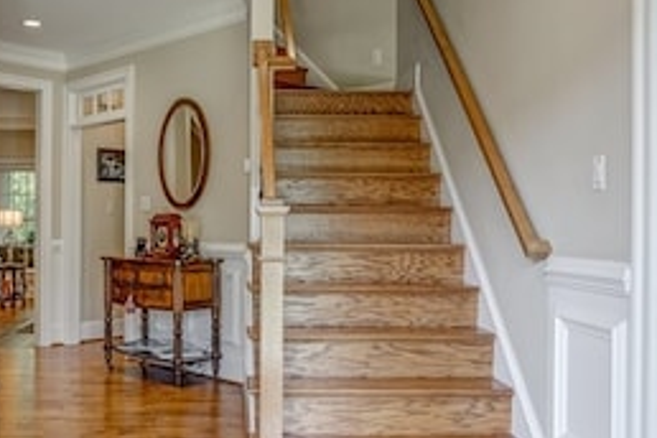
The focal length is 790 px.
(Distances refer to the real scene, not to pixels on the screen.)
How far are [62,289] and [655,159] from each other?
5.30 m

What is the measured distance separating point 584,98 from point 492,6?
1105 millimetres

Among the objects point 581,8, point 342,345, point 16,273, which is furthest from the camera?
point 16,273

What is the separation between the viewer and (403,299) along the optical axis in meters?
3.74

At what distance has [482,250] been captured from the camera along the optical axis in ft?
12.6

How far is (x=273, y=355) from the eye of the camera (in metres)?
2.98

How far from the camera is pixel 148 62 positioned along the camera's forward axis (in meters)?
6.07

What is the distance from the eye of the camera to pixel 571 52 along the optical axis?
2919mm

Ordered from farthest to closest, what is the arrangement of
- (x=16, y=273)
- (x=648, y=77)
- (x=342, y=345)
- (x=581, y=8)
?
(x=16, y=273), (x=342, y=345), (x=581, y=8), (x=648, y=77)

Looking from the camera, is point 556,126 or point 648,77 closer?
point 648,77

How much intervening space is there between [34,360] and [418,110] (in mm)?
3467

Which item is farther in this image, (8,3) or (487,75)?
(8,3)

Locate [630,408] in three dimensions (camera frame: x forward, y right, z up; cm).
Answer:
(249, 91, -58)

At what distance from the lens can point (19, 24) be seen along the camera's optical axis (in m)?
5.58

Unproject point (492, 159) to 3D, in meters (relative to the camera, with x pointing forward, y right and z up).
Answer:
(3.44, 0.68, 0.25)

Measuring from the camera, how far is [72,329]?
260 inches

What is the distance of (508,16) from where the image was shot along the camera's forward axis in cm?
354

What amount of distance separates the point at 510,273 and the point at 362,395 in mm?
836

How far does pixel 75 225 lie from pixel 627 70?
16.9 ft

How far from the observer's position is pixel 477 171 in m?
3.93

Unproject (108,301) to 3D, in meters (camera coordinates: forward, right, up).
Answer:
(5.63, -1.63, -0.61)

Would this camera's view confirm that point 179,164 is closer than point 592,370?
No

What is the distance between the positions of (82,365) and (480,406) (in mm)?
3452
